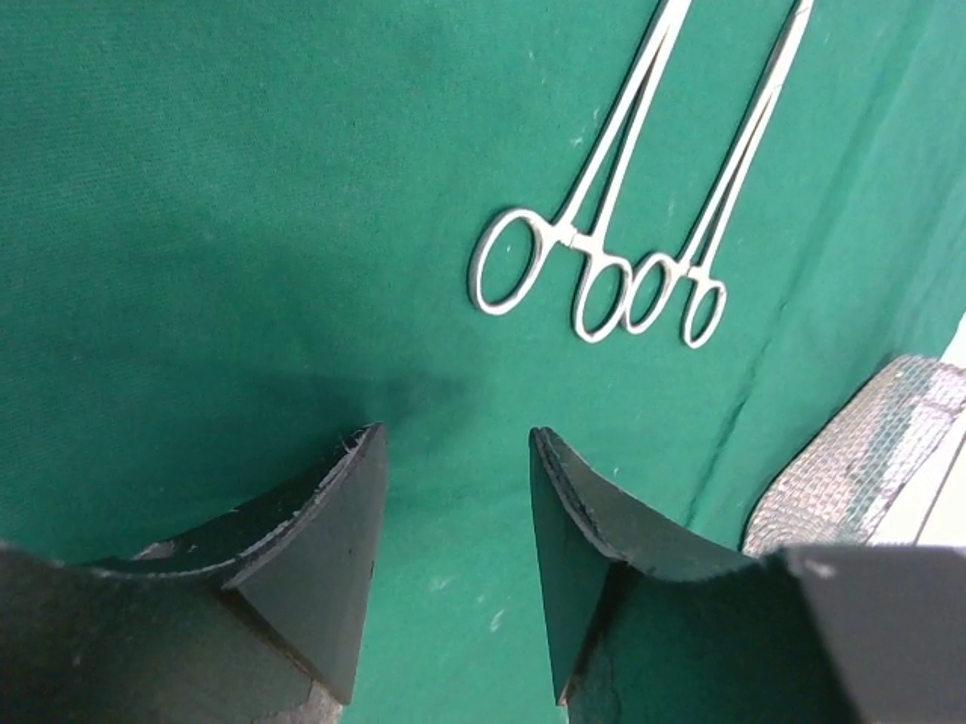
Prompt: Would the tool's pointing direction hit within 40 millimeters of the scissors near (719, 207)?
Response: no

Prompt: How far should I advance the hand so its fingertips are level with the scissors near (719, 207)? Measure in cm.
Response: 10.3 centimeters ahead.

